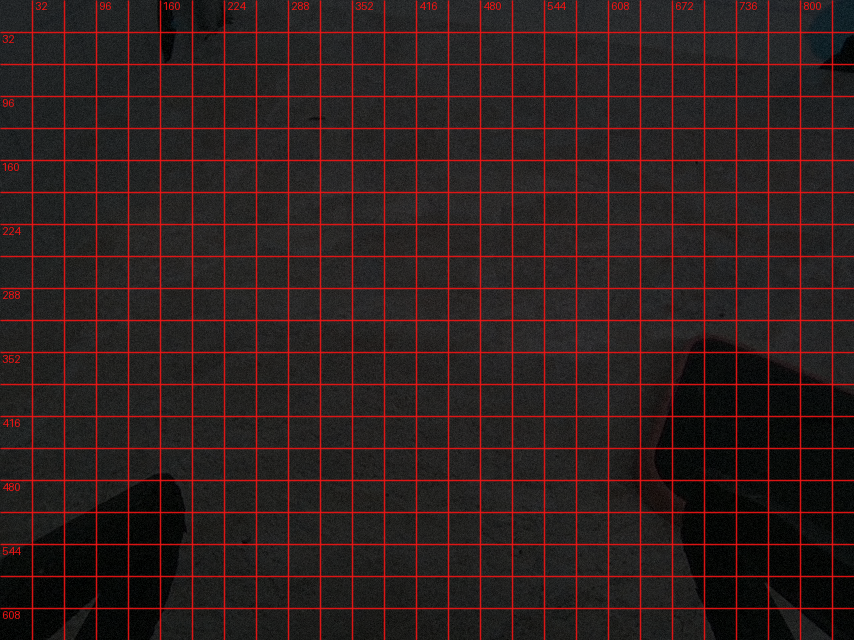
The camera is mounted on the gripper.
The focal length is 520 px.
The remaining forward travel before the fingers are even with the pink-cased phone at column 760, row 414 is 6 cm.
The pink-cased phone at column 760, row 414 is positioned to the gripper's right.
